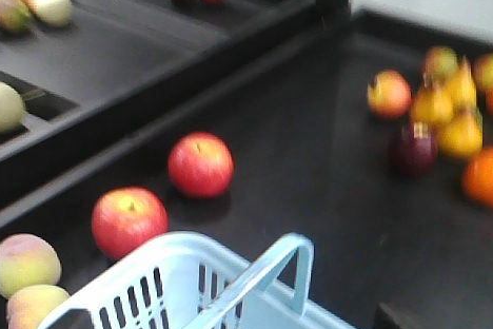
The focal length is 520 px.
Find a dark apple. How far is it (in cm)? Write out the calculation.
Pixel: (413, 149)
Opposite edges: (389, 149), (436, 149)
Size in the image = 436 − 389 = 47 px
Real size ≈ 7.0 cm
Distance = focal length × real size / size in the image = 520 × 7.0 / 47 = 77.4 cm
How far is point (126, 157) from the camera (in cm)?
78.3
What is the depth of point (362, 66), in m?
1.191
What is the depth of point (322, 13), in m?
1.260
